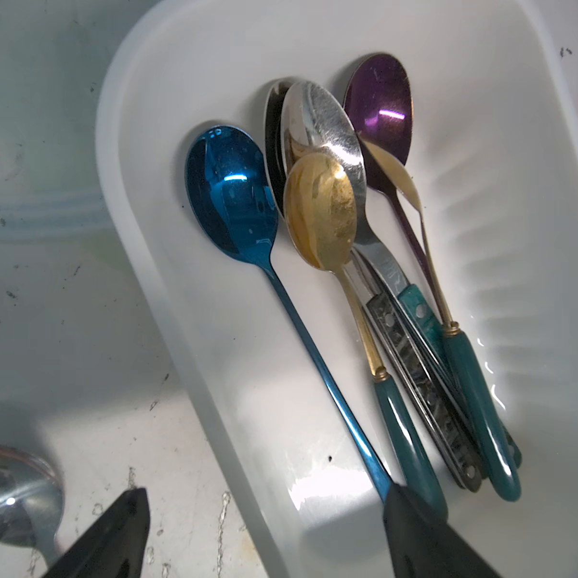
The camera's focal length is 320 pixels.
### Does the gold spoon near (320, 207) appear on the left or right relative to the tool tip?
right

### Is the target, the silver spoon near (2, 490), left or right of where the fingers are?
left

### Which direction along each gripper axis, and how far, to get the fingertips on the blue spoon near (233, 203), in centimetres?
1.5 left, 6.2 up, 7.4 forward

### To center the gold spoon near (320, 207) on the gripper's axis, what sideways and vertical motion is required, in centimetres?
2.1 right, 6.0 up

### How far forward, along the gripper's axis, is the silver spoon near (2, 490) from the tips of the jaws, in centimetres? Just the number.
1.5

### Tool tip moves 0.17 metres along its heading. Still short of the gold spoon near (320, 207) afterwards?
no

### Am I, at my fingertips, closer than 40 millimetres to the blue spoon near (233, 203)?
no

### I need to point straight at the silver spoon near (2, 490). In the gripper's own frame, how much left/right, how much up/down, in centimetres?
9.8 left, 2.4 down

